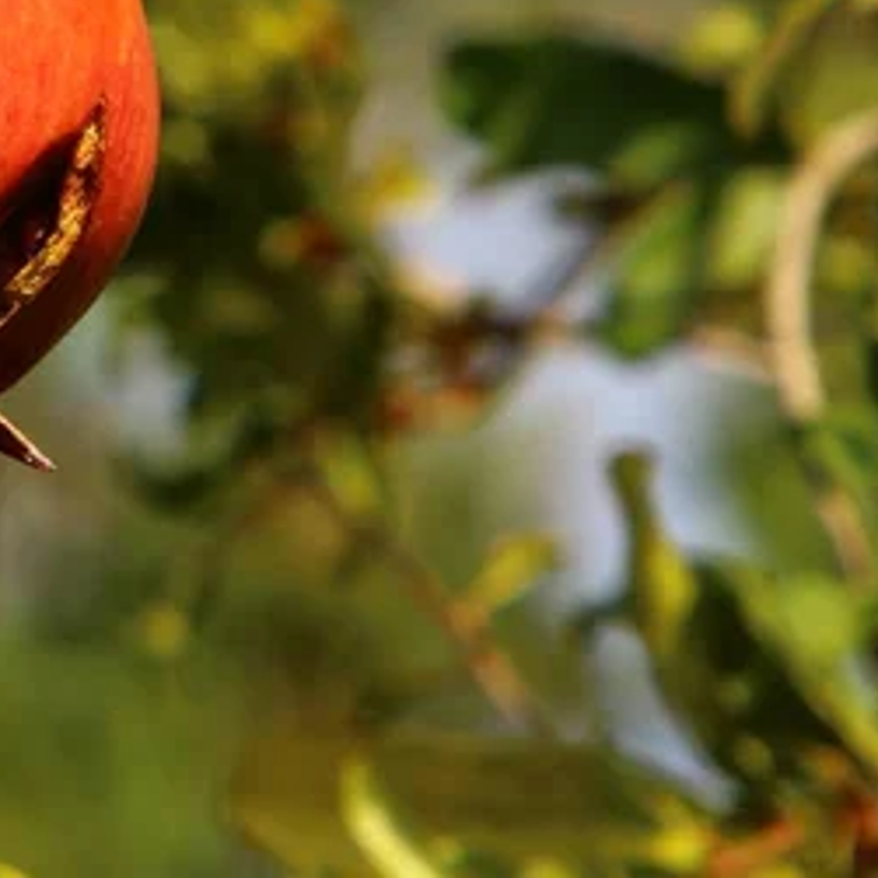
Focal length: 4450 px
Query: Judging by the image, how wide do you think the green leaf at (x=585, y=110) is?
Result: About 2.1 cm.
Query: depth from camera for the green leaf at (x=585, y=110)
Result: Somewhere near 73.0 cm.
